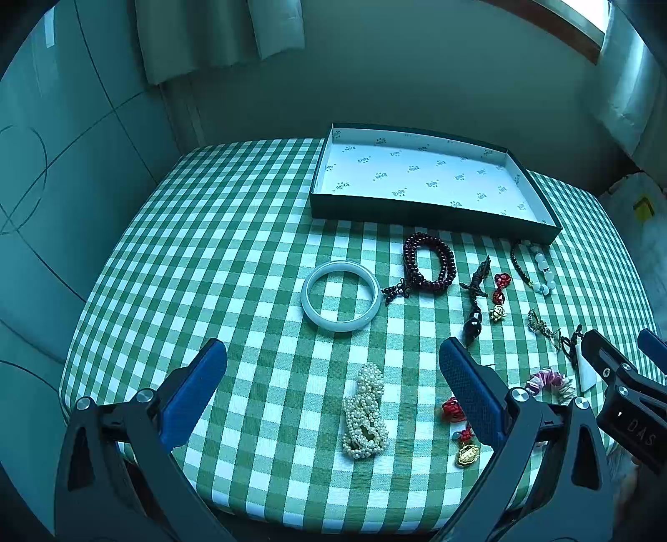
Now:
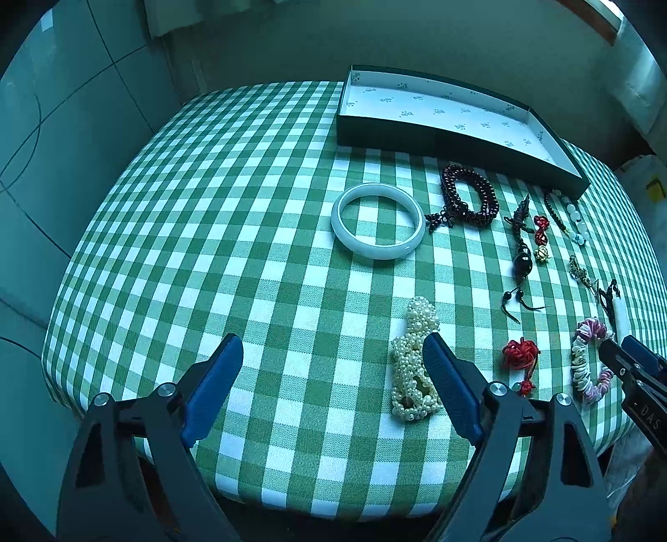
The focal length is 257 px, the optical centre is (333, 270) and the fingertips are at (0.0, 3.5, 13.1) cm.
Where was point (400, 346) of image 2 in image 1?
[347, 404]
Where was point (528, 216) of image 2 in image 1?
[488, 275]
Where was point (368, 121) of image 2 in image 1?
[338, 199]
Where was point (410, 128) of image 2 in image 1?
[376, 202]
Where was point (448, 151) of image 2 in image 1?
[413, 219]
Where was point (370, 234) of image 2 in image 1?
[333, 309]
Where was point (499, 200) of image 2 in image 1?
[459, 264]
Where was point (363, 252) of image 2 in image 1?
[325, 326]
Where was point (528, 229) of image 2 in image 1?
[482, 294]
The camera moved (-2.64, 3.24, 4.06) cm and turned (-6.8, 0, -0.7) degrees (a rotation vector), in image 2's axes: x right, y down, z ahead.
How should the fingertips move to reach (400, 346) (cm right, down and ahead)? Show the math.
Same point in image 1: (347, 404)
Lens distortion: noticeable, but triangulation still works here
Without the rotation = (347, 404) rotated by (6.8, 0, 0.7) degrees = (345, 367)
Shift in x = 345 - 400 = -55 px
Pixels from centre = 345 - 333 = 12 px
Depth = (focal length * move right - pixels from centre * move ahead) / shift = (257 * (-2.64) - 12 * 4.06) / (-55) = (-678.48 - 48.72) / (-55) = -727.2 / (-55) = 13.2 cm
Right of the camera ≈ 3.6 cm
Down from the camera ≈ 4.1 cm
From the fingertips = (right, down, depth) - fingertips = (3.6, 4.1, 13.2) - (0.0, 3.5, 13.1) = (3.6, 0.6, 0.1) cm
Between the fingers? maybe
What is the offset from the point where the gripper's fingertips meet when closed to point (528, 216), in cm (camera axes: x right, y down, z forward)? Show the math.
Same point in image 1: (488, 275)
Lens distortion: too large to triangulate
Estimated depth ≈ 18.3 cm
Right of the camera ≈ 18.0 cm
Down from the camera ≈ -5.0 cm
From the fingertips = (right, down, depth) - fingertips = (18.0, -5.0, 18.3) - (0.0, 3.5, 13.1) = (18.0, -8.5, 5.2) cm
Between the fingers? no
